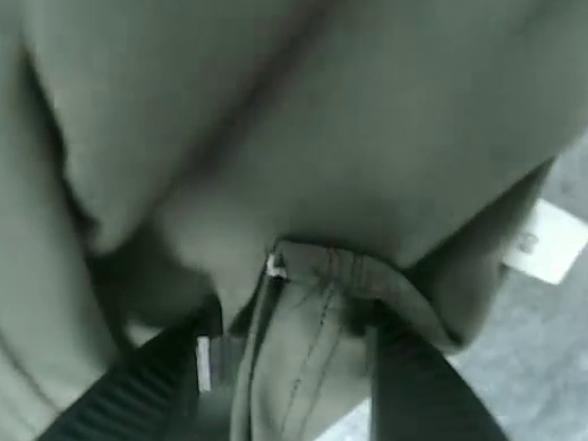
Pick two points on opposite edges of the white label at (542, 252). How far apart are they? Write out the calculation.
Actual size ≈ 1.9 cm
Edges: (528, 276), (568, 212)
Size in the image = √((568 - 528)² + (276 - 212)²) = 75 px
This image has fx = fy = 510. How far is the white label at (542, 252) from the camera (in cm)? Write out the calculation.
Distance = focal length × actual size / size in the image = 510 × 1.9 / 75 = 12.9 cm
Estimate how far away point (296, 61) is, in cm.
10.0
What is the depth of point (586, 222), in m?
0.126
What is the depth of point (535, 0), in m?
0.097
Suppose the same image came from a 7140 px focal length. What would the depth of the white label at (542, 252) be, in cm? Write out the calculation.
Distance = focal length × actual size / size in the image = 7140 × 1.9 / 75 = 180.9 cm
